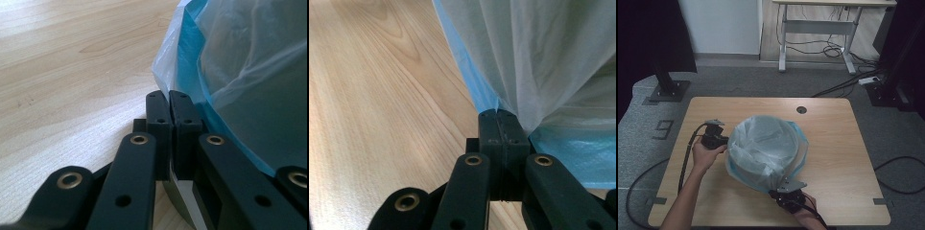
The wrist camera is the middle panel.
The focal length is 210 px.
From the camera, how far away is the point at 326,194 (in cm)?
11.6

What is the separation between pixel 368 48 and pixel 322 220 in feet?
0.46

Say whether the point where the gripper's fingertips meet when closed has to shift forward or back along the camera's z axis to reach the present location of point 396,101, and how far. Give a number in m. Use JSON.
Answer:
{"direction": "forward", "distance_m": 0.038}

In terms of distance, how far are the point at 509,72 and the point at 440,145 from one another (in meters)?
0.06

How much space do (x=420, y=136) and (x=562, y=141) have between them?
83mm

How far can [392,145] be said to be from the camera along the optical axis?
0.13 metres

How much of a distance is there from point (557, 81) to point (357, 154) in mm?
120

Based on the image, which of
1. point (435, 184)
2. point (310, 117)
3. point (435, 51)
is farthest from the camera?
point (435, 51)

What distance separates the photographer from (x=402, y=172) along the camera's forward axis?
120 mm

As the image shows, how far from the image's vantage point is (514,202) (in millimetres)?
85

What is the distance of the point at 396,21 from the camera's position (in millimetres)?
213

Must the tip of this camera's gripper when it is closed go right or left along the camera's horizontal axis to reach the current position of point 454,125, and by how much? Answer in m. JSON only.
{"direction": "left", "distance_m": 0.022}

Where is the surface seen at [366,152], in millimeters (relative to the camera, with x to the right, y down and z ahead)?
(-58, 23, 129)

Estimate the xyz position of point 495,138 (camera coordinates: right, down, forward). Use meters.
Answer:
(0.013, 0.009, 0.081)

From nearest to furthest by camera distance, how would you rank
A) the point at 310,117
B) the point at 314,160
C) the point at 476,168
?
the point at 476,168
the point at 314,160
the point at 310,117

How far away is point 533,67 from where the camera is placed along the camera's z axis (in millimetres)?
94

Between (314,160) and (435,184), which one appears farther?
(314,160)

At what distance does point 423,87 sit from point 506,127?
85 millimetres

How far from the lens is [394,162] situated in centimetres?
12.4

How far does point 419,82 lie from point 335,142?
0.07 meters

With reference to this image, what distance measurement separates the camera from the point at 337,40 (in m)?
0.20

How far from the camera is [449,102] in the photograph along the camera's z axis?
0.14 m

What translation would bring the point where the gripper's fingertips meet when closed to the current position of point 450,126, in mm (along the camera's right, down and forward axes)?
(-24, 1, 22)

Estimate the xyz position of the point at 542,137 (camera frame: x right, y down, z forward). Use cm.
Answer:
(4.4, 1.2, 11.1)

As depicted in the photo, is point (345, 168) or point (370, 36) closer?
point (345, 168)

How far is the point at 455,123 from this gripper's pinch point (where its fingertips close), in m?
0.03
